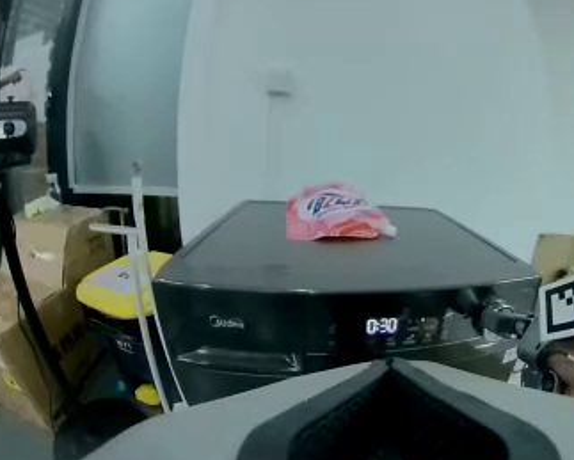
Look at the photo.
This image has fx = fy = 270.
Question: The surface at (167, 107) from the lit display at (381, 327), distance? Tell me briefly.
Answer: I get 141.1 centimeters.

Question: Please tell me whether the surface at (359, 16) or the lit display at (381, 327) is farther from the camera. Tell me briefly.
Answer: The surface at (359, 16), it's more distant.

Question: What's the depth to the surface at (567, 71)? Tell me briefly.
Answer: Roughly 72.1 centimeters.

Question: Say how far the surface at (358, 189) is from the surface at (439, 215). Tell me briefly.
Answer: They're about 39.1 centimeters apart.

Question: what depth is the surface at (226, 70) at
Tell me briefly.
Answer: Roughly 92.8 centimeters.

Question: I want to know how far the surface at (358, 189) is from the camera. Tell me briefly.
Answer: The camera is 101.3 centimeters from the surface at (358, 189).

Question: Depth comparison between the surface at (439, 215) and the surface at (516, 304): which is farther? Tell me briefly.
Answer: That would be the surface at (439, 215).

